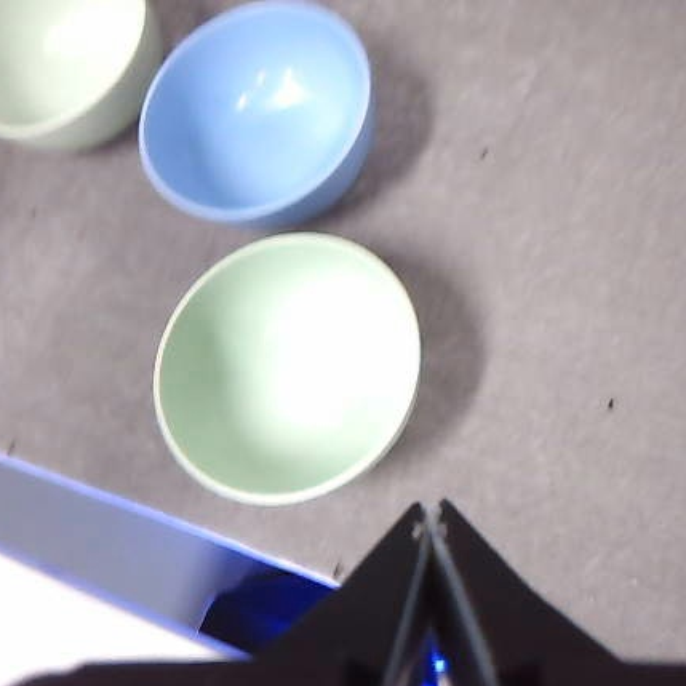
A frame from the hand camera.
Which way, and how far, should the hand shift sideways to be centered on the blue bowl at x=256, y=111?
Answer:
Left 4.3 inches
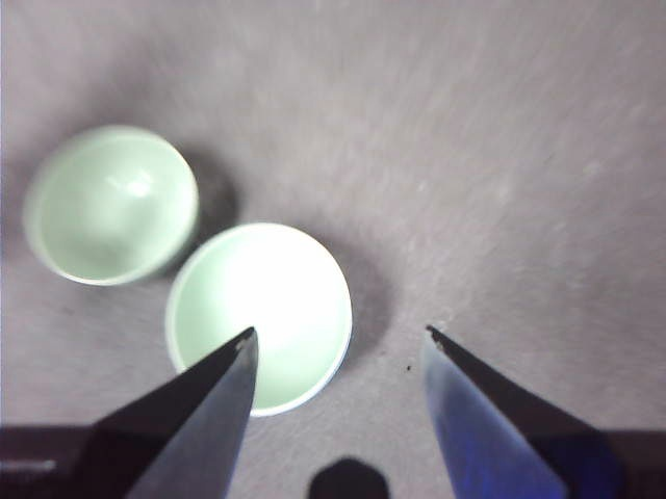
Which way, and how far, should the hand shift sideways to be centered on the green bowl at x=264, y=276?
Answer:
Left 2.6 inches
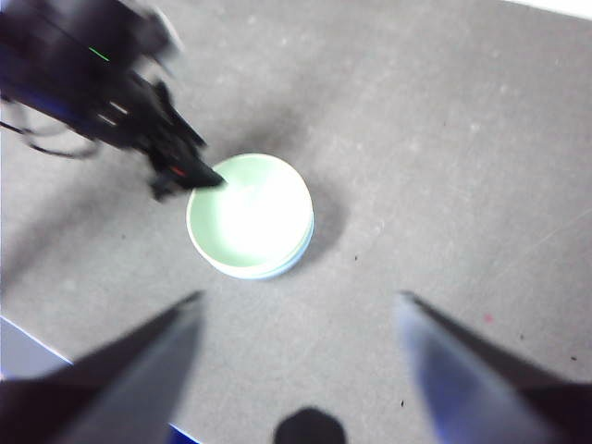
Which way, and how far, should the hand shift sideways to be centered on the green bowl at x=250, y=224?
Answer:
Left 2.6 inches
